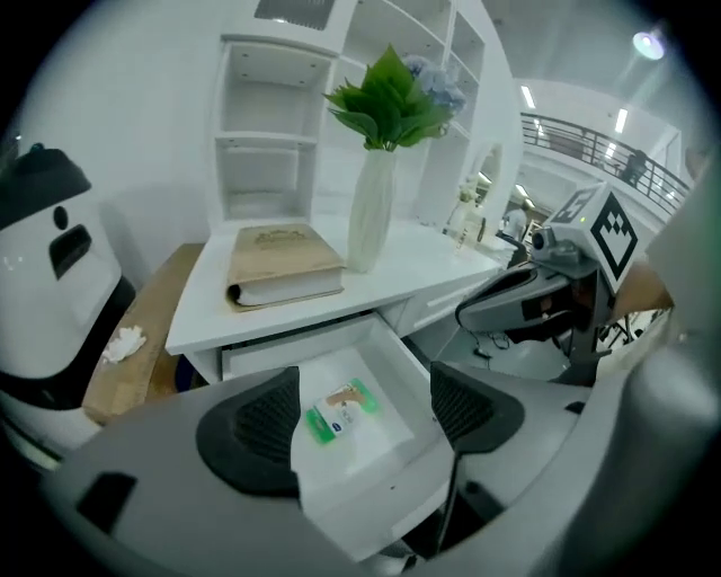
### How far does the packet located at (340, 411) lie from the point of view of this shot (inches)? Answer in JSON.
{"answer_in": 10.4}

### need distance the drawer floor located at (383, 443) to the surface at (272, 357)
Measure in inches. Answer in JSON.
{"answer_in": 10.5}

### Looking at this photo, what's the depth of the drawer floor located at (383, 443) (inches)? Answer in JSON.
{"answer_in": 9.5}

